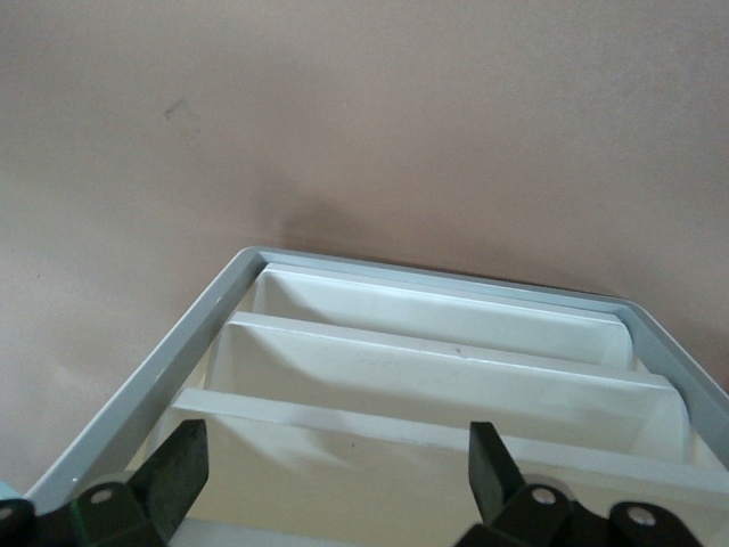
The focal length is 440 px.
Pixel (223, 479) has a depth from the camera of 21 centimetres.
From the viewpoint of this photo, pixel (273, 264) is 31 centimetres away.
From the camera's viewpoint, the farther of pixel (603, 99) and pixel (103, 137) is pixel (103, 137).
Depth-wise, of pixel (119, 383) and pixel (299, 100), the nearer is pixel (299, 100).
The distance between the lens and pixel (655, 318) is 32 centimetres.
